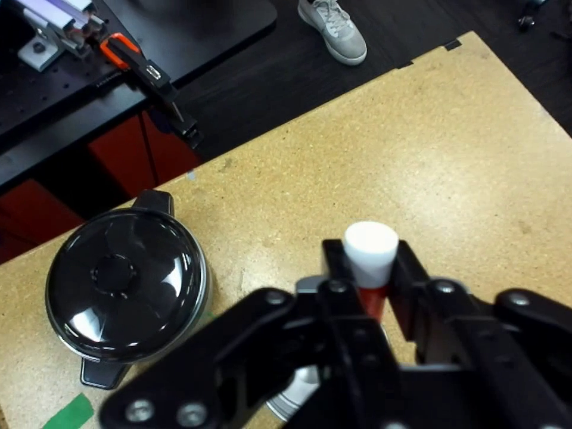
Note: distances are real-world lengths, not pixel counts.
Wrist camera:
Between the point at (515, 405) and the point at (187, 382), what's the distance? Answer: Around 2.4 in.
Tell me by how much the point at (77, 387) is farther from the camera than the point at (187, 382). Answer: Around 10.9 in.
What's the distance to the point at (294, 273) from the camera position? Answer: Around 15.9 in.
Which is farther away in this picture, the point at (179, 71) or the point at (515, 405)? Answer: The point at (179, 71).
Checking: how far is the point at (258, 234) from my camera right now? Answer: Around 16.4 in.
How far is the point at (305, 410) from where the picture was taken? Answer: Around 3.4 in.
